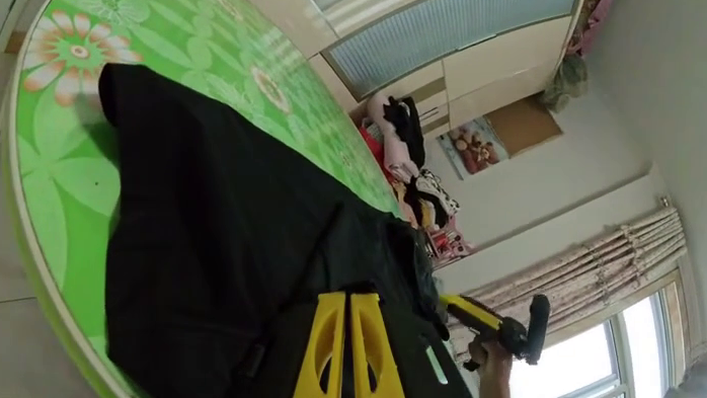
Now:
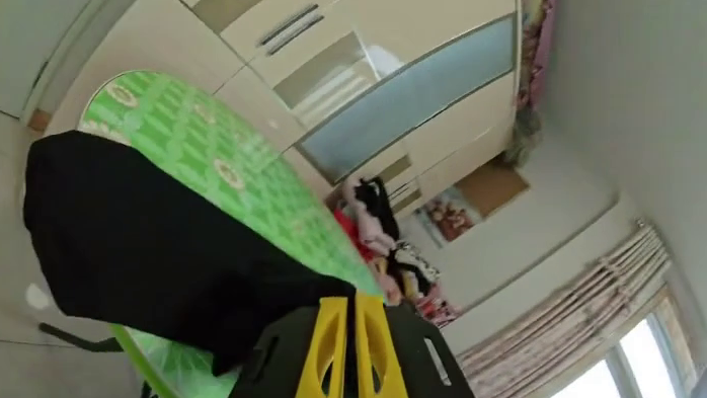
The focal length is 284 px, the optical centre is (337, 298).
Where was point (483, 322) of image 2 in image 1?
[495, 264]
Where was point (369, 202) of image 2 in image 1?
[398, 124]
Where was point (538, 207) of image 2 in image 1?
[567, 156]
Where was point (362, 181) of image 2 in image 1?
[391, 100]
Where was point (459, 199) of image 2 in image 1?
[486, 130]
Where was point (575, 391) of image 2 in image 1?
[571, 346]
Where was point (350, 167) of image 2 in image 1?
[380, 83]
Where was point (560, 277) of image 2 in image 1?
[578, 233]
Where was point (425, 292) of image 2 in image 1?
[442, 224]
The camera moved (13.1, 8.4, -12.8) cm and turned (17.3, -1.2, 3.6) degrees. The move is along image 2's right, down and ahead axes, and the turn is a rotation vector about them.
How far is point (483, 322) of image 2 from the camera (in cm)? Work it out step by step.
In image 1: (495, 264)
Lens distortion: too large to triangulate
Estimated depth ≈ 252.8 cm
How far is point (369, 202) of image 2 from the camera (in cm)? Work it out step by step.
In image 1: (398, 124)
Lens distortion: too large to triangulate
Estimated depth ≈ 181.6 cm
